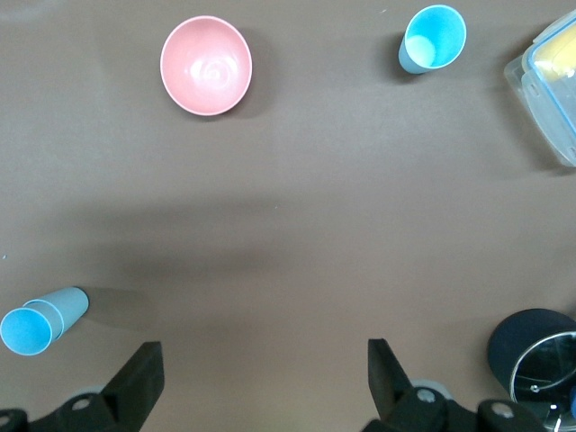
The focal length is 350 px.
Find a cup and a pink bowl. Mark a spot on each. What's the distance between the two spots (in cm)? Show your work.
Cup: pixel (435, 36), depth: about 49.8 cm
Pink bowl: pixel (204, 58), depth: about 52.8 cm
Offset in the image plane: about 34.0 cm
Depth offset = 52.8 - 49.8 = 3.0 cm
Distance = sqrt(offset in the image plane^2 + depth offset^2) = sqrt(34.0^2 + 3.0^2) = 34.1 cm
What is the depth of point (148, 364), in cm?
13.4
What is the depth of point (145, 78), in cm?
55.7
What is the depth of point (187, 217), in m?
0.595
